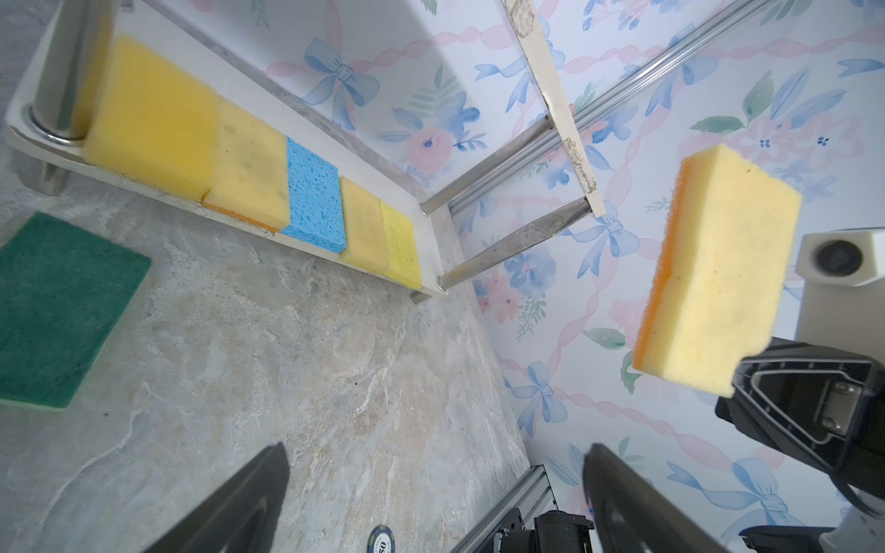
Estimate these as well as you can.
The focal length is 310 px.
### checking depth order, the bright yellow foam sponge seen at (367, 254) or the pale yellow foam sponge seen at (708, 321) nearer the camera? Answer in a sentence.
From the camera's viewpoint, the closer of the bright yellow foam sponge seen at (367, 254) and the pale yellow foam sponge seen at (708, 321) is the pale yellow foam sponge.

### Quick check: width of the pale yellow foam sponge seen at (708, 321)? Answer in a sentence.
The pale yellow foam sponge seen at (708, 321) is roughly 0.072 metres across.

